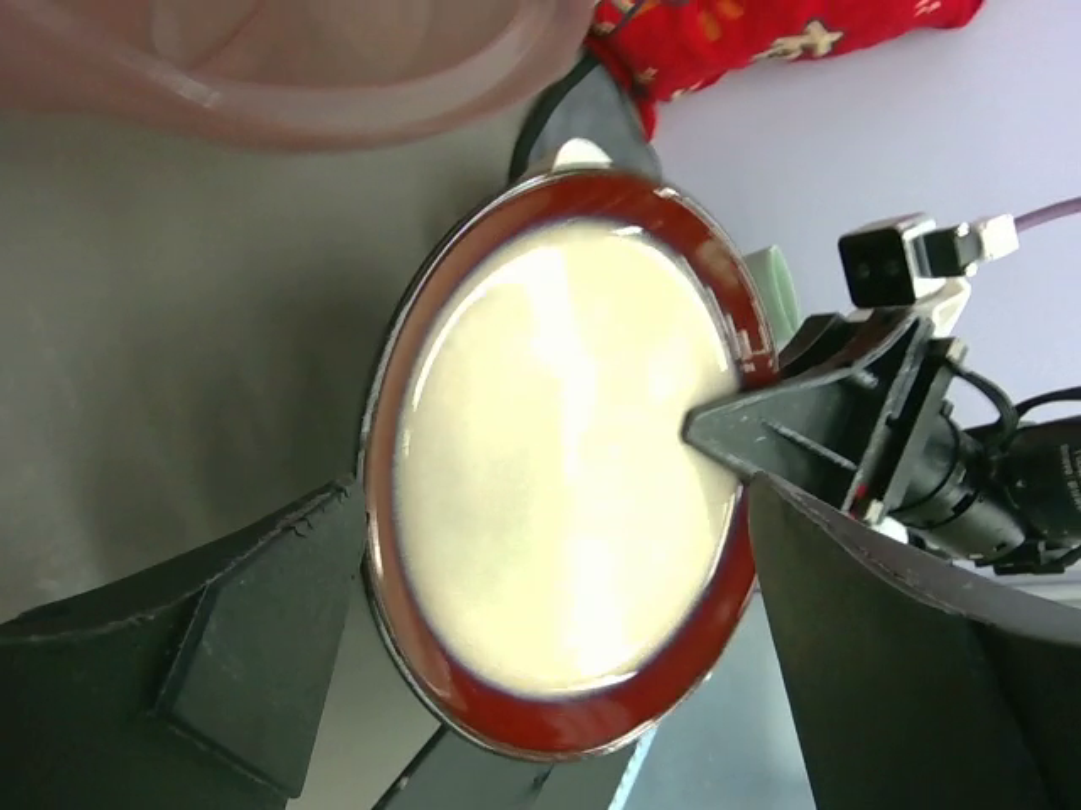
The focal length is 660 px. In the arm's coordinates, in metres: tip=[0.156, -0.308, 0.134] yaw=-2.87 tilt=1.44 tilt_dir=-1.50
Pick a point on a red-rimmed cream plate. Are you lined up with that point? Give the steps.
Red-rimmed cream plate: pixel (553, 645)
Spot straight below the gripper: (387, 525)
Gap right in the image ≈ 0.079 m
Gap up in the image ≈ -0.022 m
Image right, in the arm's axes = (cos(yaw), sin(yaw)) = (cos(-2.87), sin(-2.87)) = (-0.963, -0.268)
Image up, in the arm's axes = (-sin(yaw), cos(yaw)) = (0.268, -0.963)
Move = gap right × image right + gap up × image up = 0.079 × (-0.963, -0.268) + (-0.022) × (0.268, -0.963) = (-0.082, 0.000) m
Goal = tip + move = (0.156, -0.308) + (-0.082, 0.000) = (0.074, -0.308) m
Length of the move = √((-0.082)² + 0.000²) = 0.082 m
Lined up (within 0.02 m)? 0.082 ≥ 0.02, so no
